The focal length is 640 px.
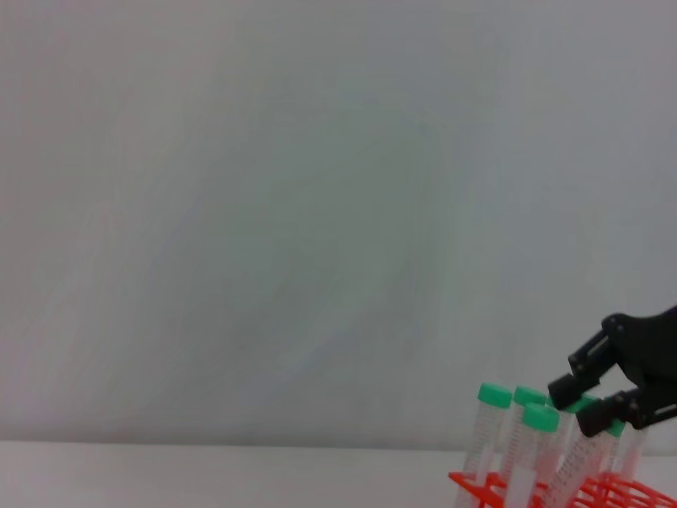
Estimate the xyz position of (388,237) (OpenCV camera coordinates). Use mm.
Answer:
(54, -18, 612)

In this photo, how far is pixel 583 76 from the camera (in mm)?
666

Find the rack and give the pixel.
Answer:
[476, 490]

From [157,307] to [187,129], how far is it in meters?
0.153

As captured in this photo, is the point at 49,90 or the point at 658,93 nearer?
the point at 49,90

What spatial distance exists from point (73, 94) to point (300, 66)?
0.610 ft

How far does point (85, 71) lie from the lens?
51.0 centimetres

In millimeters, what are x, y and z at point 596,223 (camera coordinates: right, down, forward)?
(289, -36, 710)

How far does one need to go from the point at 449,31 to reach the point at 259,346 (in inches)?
13.34

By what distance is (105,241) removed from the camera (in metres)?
0.534

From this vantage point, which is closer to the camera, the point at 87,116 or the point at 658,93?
the point at 87,116

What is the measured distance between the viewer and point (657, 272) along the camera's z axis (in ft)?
2.504

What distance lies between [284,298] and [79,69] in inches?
9.94

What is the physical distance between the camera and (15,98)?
1.632 ft

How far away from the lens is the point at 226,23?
53.3 centimetres

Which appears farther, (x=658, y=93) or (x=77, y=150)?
(x=658, y=93)

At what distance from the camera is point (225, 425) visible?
58.7cm

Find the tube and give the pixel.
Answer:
[577,450]

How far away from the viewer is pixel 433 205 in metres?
0.624
